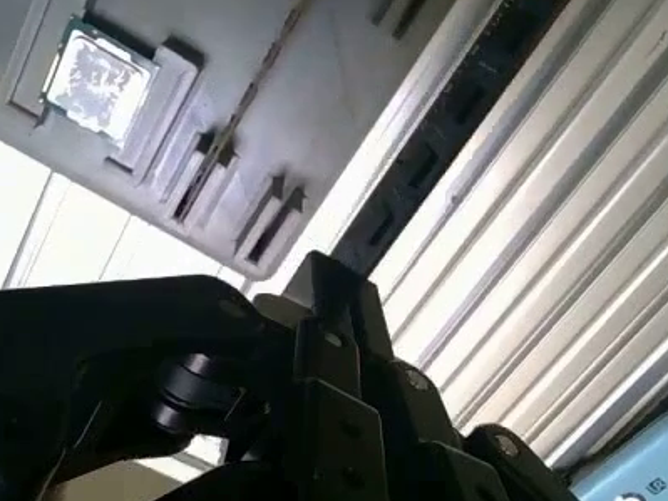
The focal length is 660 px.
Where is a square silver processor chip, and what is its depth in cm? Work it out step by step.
Position in the image: (101, 81)
Edges: (56, 62), (140, 104)
Size in pixels = sqrt((140 - 56)^2 + (104 - 62)^2) = 94 px
Actual size: about 3.5 cm
Distance = focal length * actual size / size in pixels = 660 * 3.5 / 94 = 24.6 cm
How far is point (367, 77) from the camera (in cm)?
26.8
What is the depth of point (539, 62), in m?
0.274
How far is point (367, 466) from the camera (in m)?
0.084
